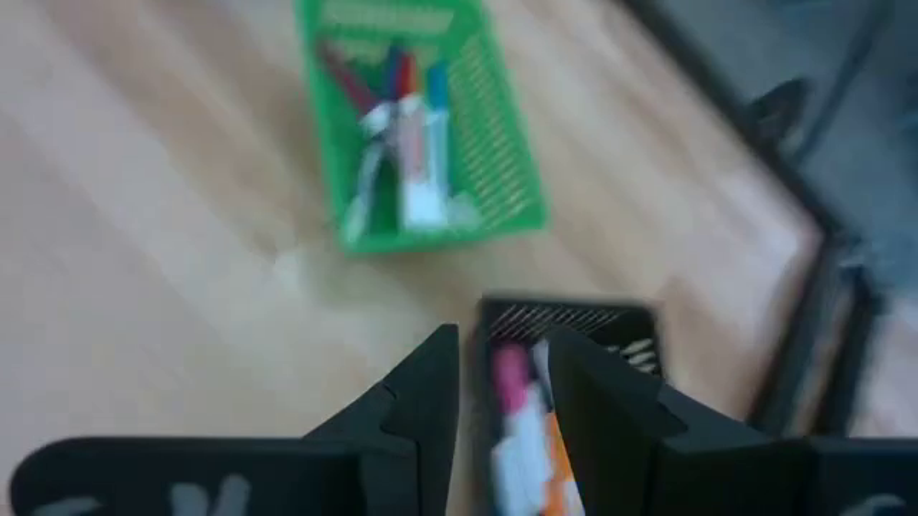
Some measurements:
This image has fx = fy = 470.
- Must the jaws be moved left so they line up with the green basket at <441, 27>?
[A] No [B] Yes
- [B]
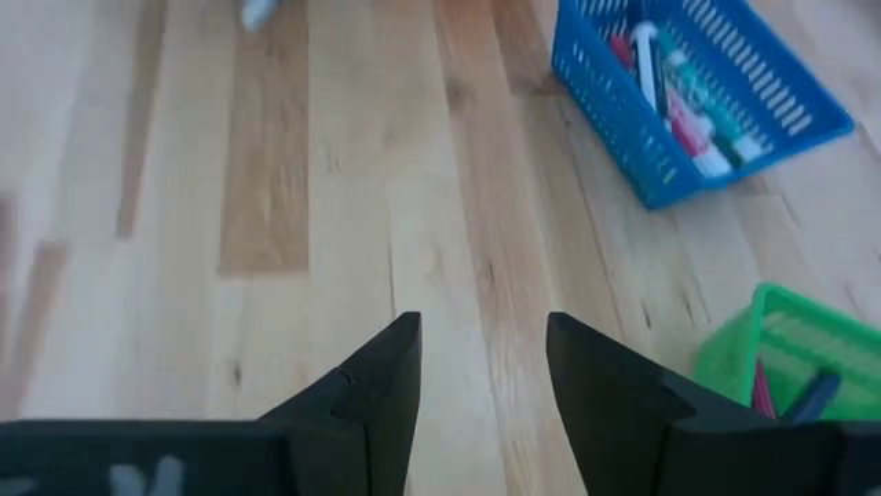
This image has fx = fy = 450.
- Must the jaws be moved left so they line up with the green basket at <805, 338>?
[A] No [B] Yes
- [A]
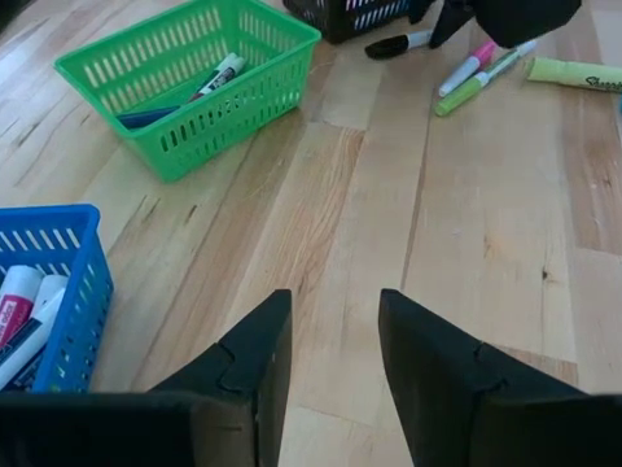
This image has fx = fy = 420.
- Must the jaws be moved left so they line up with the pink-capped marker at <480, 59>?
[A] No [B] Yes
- [A]
